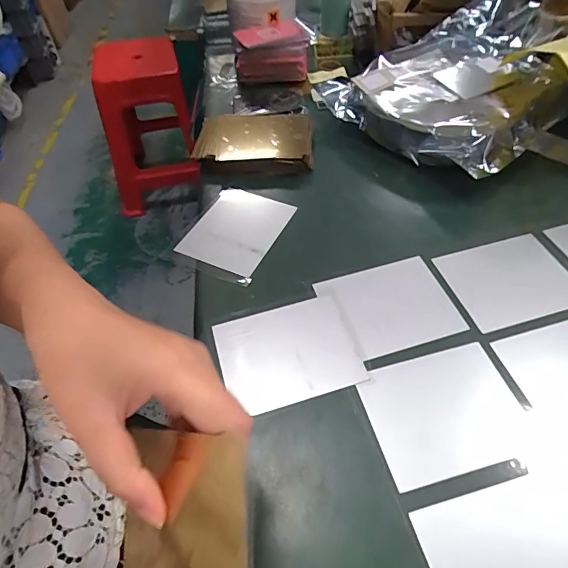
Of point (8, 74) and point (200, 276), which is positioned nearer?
point (200, 276)

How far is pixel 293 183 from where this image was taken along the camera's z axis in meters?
0.434

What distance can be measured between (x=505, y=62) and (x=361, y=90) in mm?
168

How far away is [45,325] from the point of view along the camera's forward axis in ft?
0.661

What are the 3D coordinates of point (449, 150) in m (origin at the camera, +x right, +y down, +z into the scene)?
(0.165, -0.134, 0.416)

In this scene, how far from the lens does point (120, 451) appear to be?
7.51 inches

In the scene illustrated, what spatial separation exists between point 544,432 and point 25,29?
9.002 feet

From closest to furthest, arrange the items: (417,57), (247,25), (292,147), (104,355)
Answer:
(104,355), (292,147), (417,57), (247,25)

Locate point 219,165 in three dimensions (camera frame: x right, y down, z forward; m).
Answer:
(-0.067, -0.123, 0.434)

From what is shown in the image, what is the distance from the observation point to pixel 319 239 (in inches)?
15.19

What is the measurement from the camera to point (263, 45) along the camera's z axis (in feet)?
1.787

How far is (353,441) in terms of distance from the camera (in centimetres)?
26.5

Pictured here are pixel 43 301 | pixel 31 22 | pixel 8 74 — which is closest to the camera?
pixel 43 301

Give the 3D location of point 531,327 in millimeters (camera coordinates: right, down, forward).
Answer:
(188, 33, 315)

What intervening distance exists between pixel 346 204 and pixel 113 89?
115.4 cm

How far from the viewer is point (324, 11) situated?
64.6 cm

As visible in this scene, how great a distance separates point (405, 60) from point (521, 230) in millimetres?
254

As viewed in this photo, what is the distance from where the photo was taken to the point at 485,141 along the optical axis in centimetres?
40.8

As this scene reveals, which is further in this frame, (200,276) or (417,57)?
(417,57)

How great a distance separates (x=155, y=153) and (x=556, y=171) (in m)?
1.816

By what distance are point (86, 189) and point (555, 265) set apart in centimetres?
154.3

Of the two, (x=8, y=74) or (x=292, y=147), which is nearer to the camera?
(x=292, y=147)

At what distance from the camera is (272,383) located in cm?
29.6
